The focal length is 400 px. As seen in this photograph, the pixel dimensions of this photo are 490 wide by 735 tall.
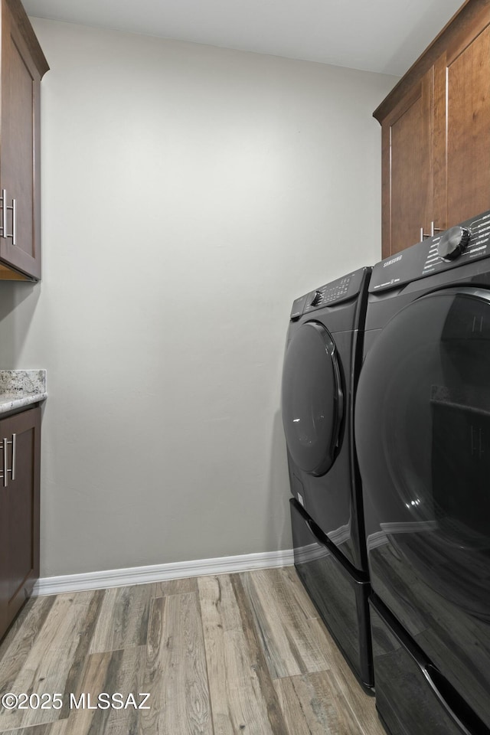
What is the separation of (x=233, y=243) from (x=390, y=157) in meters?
0.86

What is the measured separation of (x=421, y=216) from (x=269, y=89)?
96cm

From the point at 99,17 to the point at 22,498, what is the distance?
200 cm

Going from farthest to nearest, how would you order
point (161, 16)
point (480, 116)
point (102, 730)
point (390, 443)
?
1. point (161, 16)
2. point (480, 116)
3. point (102, 730)
4. point (390, 443)

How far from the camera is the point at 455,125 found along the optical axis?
1.44 m

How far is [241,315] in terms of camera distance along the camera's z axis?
1894 millimetres

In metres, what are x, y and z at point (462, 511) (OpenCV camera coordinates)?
(0.36, 0.24, 0.66)

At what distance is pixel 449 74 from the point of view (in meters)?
1.48

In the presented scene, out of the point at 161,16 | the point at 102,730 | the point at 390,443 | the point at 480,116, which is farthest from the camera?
the point at 161,16

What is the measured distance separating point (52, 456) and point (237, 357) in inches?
36.7

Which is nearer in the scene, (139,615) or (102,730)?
(102,730)

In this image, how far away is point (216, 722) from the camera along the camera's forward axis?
106 cm

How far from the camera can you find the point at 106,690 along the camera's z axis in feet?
3.84

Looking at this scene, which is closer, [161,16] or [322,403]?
[322,403]

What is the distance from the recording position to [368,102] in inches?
78.4

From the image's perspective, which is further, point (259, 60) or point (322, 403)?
point (259, 60)

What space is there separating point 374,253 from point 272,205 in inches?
22.5

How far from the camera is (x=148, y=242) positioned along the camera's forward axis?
1791 millimetres

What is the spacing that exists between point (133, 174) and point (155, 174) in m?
0.09

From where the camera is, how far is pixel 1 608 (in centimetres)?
130

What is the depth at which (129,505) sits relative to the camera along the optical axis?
179 centimetres

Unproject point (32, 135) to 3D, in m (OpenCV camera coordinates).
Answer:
(-0.85, -0.93, 1.59)

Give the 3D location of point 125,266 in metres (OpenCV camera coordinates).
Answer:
(-0.54, -0.45, 1.77)
